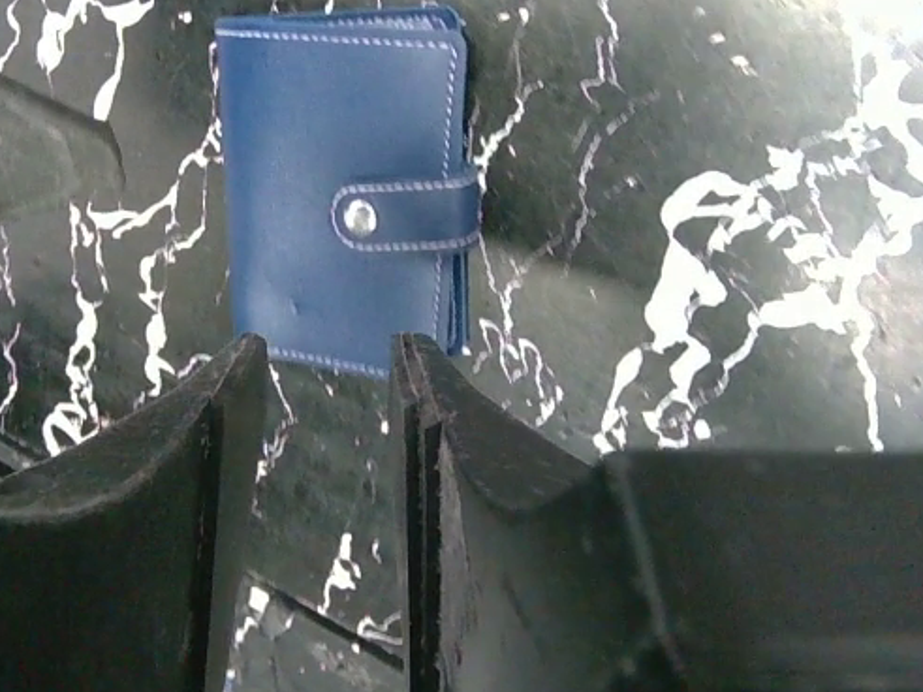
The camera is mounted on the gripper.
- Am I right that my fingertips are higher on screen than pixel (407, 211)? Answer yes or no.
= no
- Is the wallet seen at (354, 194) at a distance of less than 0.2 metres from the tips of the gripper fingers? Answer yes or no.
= yes
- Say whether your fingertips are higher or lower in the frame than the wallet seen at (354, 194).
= lower
